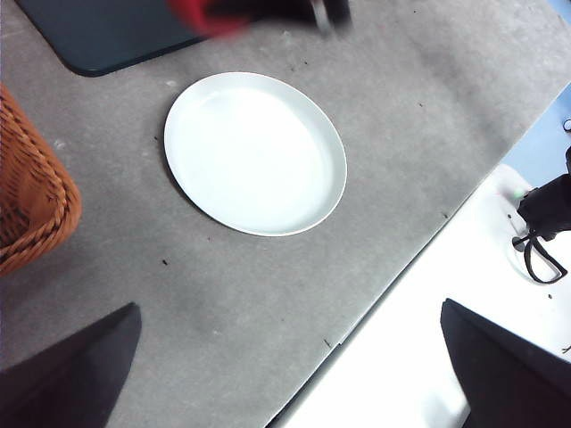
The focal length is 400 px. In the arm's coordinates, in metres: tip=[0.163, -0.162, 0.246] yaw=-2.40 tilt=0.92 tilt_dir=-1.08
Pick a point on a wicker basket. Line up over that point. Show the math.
Wicker basket: pixel (40, 200)
Spot straight below the gripper: (204, 394)
Offset right in the picture ≈ -0.132 m
Offset up in the picture ≈ 0.115 m
Picture right, in the arm's axes = (cos(yaw), sin(yaw)) = (cos(-2.40), sin(-2.40)) = (-0.737, -0.675)
Picture up, in the arm's axes = (-sin(yaw), cos(yaw)) = (0.675, -0.737)
Move = offset right × picture right + offset up × picture up = -0.132 × (-0.737, -0.675) + 0.115 × (0.675, -0.737) = (0.175, 0.004) m
Target = tip + move = (0.163, -0.162) + (0.175, 0.004) = (0.338, -0.158) m
Distance to move = √(0.175² + 0.004²) = 0.175 m
Lined up already (within 0.02 m)? 0.175 ≥ 0.02, so no
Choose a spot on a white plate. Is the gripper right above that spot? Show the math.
White plate: pixel (256, 153)
Spot straight below the gripper: (204, 394)
Offset right in the picture ≈ 0.028 m
Offset up in the picture ≈ 0.226 m
Picture right, in the arm's axes = (cos(yaw), sin(yaw)) = (cos(-2.40), sin(-2.40)) = (-0.737, -0.675)
Picture up, in the arm's axes = (-sin(yaw), cos(yaw)) = (0.675, -0.737)
Move = offset right × picture right + offset up × picture up = 0.028 × (-0.737, -0.675) + 0.226 × (0.675, -0.737) = (0.132, -0.185) m
Target = tip + move = (0.163, -0.162) + (0.132, -0.185) = (0.295, -0.347) m
Distance to move = √(0.132² + (-0.185)²) = 0.227 m
Lined up (within 0.02 m)? 0.227 ≥ 0.02, so no
